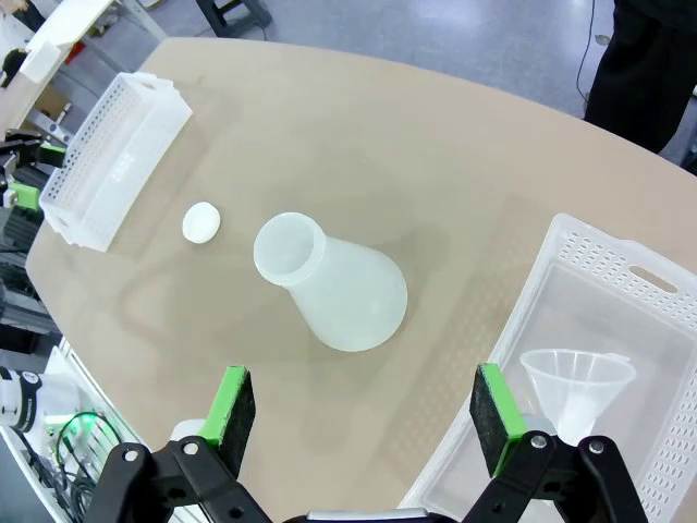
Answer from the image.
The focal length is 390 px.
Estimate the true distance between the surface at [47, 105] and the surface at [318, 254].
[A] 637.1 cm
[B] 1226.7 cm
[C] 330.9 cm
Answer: C
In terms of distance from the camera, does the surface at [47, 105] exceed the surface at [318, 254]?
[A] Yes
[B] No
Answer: A
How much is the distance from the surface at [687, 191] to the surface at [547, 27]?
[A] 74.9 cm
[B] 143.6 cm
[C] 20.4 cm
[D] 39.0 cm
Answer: B
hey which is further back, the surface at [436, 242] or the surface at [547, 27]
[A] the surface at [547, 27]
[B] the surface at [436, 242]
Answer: A
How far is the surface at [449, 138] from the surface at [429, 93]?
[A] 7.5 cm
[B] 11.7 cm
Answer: A
